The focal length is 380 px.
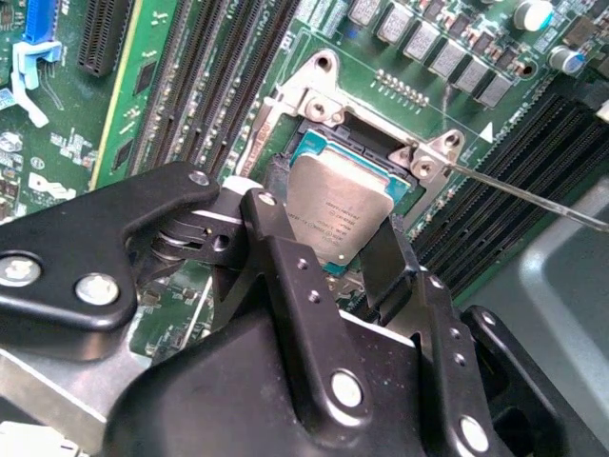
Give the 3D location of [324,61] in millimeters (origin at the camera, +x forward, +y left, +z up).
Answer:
(127, -7, 56)

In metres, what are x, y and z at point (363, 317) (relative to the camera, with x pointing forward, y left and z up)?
(0.194, -0.031, -0.047)

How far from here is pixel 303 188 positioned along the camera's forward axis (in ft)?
0.471

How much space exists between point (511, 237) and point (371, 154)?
75 mm

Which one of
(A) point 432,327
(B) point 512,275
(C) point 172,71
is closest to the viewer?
(A) point 432,327

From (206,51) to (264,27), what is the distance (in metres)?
0.020

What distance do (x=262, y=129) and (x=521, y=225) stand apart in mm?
116

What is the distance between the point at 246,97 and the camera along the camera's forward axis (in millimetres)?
132

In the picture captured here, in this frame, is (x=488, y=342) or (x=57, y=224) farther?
(x=488, y=342)

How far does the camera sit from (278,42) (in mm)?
121

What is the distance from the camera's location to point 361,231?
15.2 cm

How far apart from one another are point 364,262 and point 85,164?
119 millimetres

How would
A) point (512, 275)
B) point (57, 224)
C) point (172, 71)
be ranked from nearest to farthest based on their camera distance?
point (57, 224), point (172, 71), point (512, 275)

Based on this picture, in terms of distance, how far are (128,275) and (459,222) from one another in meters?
0.136

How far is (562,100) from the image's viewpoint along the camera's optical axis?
12.8 cm

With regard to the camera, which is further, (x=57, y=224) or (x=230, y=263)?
(x=230, y=263)

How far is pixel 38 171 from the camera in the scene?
0.152 meters

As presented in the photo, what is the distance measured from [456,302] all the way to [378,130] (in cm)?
10.2

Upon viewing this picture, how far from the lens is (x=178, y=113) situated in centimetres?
13.4

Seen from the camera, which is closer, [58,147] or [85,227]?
[85,227]

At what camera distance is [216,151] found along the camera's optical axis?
144 mm

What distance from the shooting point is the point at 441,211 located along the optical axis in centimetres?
15.9

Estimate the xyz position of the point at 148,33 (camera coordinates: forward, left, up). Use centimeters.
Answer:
(10.2, 4.3, 5.3)
